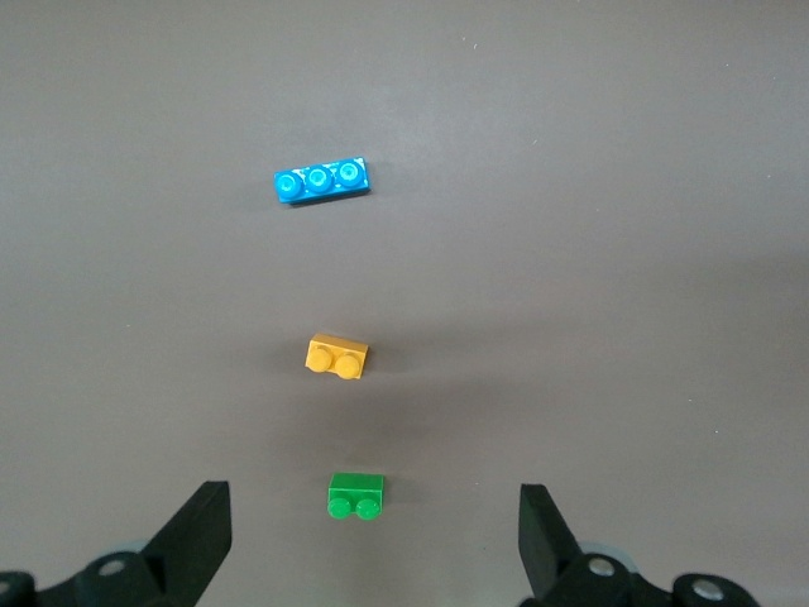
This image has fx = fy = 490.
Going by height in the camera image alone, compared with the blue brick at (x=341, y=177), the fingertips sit lower.
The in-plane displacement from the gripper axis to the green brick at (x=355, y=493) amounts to 2.0 in to the left and 7.4 in down.
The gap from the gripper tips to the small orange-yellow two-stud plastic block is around 14.6 in.
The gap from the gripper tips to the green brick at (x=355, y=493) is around 17.1 in.
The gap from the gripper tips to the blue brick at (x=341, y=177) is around 15.2 in.
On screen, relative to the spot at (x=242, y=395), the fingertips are lower.
